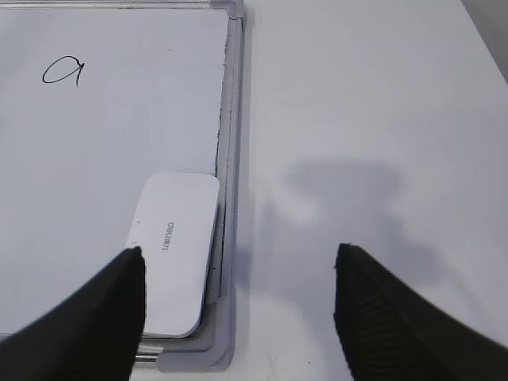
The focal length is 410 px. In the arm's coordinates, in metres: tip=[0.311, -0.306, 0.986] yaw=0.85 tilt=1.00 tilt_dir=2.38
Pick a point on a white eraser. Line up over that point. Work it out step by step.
White eraser: pixel (174, 253)
Where the gripper would land: (218, 375)
Offset right in the image ~ -0.033 m
Offset up in the image ~ 0.077 m
Image right, in the arm's axes = (cos(yaw), sin(yaw)) = (cos(0.85), sin(0.85)) = (0.660, 0.751)
Image up, in the arm's axes = (-sin(yaw), cos(yaw)) = (-0.751, 0.660)
Move = offset right * image right + offset up * image up = -0.033 * (0.660, 0.751) + 0.077 * (-0.751, 0.660) = (-0.080, 0.026) m
Target = tip + move = (0.311, -0.306) + (-0.080, 0.026) = (0.231, -0.280) m
Distance to move = sqrt((-0.080)**2 + 0.026**2) = 0.084 m
Lined up before moving (within 0.02 m)? 0.084 >= 0.02, so no
